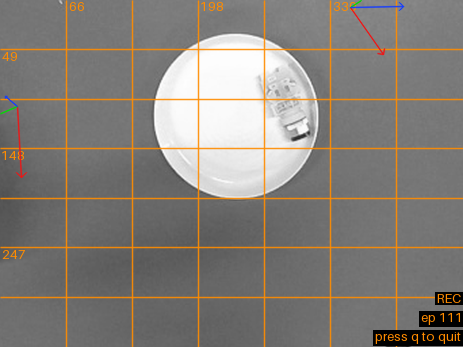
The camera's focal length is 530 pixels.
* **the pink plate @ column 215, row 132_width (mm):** 185
